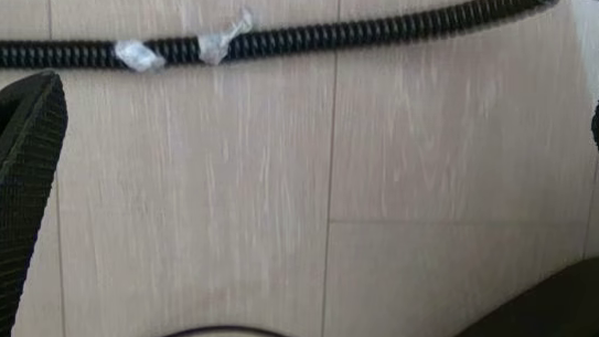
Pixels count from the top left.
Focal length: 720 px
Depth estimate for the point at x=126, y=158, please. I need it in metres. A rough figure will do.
0.45 m.
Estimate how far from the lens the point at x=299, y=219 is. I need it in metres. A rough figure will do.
0.47 m.
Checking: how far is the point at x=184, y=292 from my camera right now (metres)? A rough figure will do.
0.48 m.
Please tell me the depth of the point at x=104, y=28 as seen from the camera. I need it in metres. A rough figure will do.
0.42 m.
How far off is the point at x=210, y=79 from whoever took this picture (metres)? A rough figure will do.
0.44 m.
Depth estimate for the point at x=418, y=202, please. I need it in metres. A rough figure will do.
0.47 m.
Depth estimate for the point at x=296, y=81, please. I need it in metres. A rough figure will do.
0.44 m.
